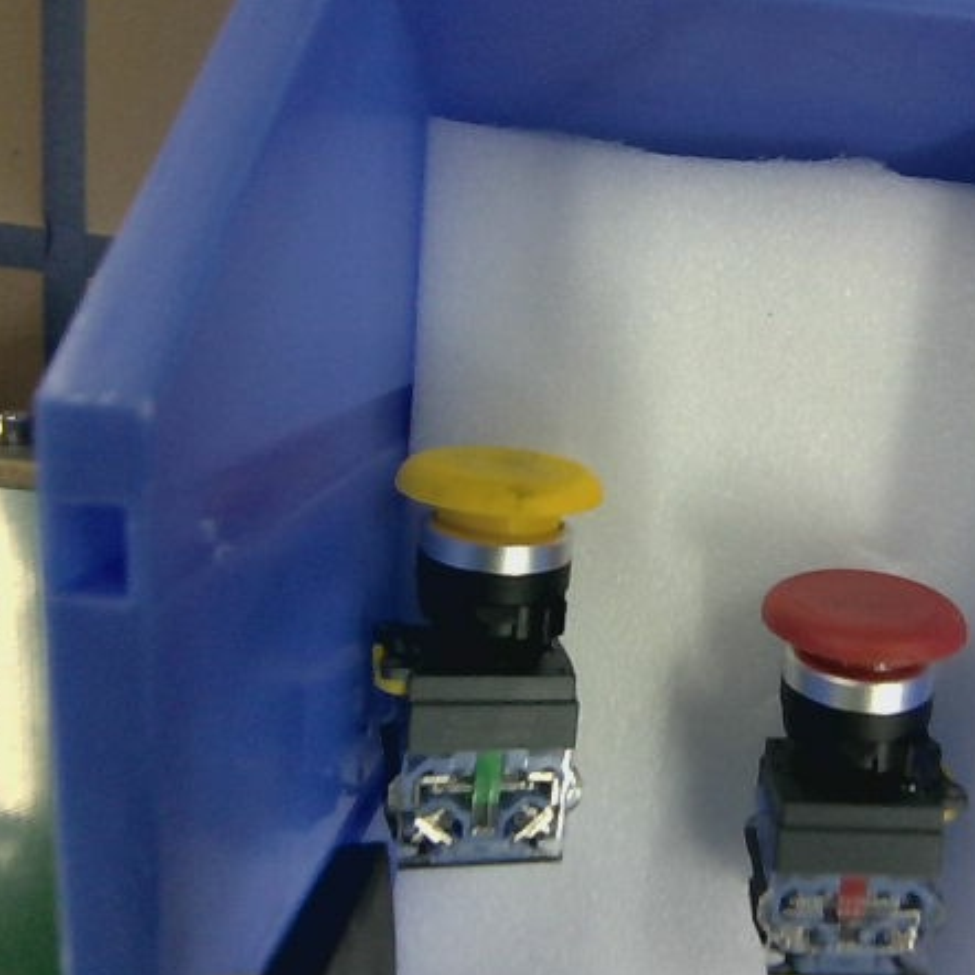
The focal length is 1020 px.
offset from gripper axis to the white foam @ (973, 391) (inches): 2.5 to the right; 2.9 up
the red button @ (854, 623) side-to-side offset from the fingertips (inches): 1.3 to the right
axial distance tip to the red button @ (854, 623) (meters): 0.040
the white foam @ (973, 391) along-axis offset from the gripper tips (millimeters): 65
